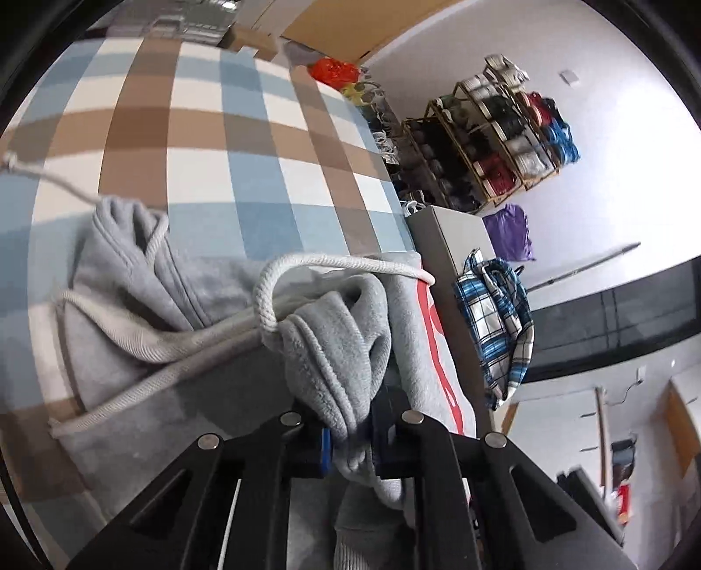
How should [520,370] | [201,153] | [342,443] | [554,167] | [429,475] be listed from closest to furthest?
[429,475] → [342,443] → [201,153] → [520,370] → [554,167]

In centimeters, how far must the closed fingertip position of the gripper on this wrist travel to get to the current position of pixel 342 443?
5.1

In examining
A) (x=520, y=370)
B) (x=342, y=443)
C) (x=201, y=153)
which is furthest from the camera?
(x=520, y=370)

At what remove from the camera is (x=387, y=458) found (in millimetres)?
68

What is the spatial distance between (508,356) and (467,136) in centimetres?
121.5

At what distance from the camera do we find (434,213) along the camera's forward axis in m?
0.41

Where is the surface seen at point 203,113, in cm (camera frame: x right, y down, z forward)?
(-12.3, -15.8, 16.4)

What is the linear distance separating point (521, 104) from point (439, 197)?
696 mm

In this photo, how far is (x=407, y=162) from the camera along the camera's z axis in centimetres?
132.3

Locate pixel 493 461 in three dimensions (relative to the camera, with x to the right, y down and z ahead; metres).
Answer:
(0.038, 0.043, 0.056)

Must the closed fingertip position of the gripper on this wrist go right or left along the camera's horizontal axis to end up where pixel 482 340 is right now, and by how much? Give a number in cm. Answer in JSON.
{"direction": "right", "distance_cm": 20.3}

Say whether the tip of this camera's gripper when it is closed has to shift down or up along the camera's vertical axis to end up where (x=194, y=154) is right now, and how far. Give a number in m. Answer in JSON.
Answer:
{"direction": "up", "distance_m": 0.144}

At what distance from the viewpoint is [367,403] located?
8.5 centimetres

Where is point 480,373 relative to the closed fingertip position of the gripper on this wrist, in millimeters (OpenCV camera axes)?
(208, 81, 258)

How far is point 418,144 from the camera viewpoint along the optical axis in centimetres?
123.8

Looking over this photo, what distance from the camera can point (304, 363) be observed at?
0.266 ft

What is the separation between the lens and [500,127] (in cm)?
93.7

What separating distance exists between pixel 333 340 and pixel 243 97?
261 mm

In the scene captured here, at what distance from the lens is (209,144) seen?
16.6 centimetres

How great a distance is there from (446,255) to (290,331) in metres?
0.37

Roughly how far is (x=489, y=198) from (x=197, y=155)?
128.7 cm

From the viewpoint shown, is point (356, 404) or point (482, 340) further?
point (482, 340)

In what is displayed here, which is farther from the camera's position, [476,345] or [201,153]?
[476,345]

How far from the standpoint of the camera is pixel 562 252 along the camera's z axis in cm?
111.3

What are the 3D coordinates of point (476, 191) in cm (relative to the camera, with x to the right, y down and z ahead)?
(62.4, -54.1, 116.9)

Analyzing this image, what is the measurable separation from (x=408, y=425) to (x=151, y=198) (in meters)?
0.18
